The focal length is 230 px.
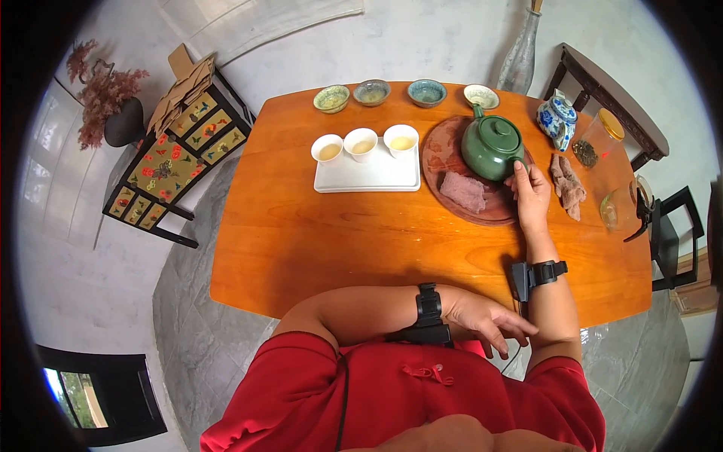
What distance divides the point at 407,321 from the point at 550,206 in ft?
1.22

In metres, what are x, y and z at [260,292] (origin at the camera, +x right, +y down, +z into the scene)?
(-0.225, 0.118, 0.414)

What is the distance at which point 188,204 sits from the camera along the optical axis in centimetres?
142.4

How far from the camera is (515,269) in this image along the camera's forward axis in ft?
1.06

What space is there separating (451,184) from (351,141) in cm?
20.1

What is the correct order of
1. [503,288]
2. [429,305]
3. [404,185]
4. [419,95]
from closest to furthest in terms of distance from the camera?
[429,305] → [503,288] → [404,185] → [419,95]

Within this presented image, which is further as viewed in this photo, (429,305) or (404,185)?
(404,185)

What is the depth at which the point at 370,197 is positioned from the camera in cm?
43.6

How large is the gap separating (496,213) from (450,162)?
131 millimetres

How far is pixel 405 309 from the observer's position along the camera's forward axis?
312 millimetres

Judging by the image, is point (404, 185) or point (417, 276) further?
point (404, 185)

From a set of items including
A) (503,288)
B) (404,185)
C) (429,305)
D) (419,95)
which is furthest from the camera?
(419,95)

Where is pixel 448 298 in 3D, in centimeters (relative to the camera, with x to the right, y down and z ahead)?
(10.8, 9.3, 30.9)

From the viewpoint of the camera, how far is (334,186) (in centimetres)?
44.1

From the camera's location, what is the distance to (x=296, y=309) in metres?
0.31

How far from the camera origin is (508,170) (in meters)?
0.34

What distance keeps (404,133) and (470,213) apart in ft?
0.61

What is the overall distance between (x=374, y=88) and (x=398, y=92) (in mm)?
60

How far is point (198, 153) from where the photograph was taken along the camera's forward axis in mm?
795

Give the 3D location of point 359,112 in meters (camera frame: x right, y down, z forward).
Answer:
(-0.032, -0.294, 0.506)

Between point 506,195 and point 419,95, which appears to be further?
point 419,95

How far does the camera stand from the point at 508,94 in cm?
45.5

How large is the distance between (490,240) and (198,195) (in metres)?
1.95
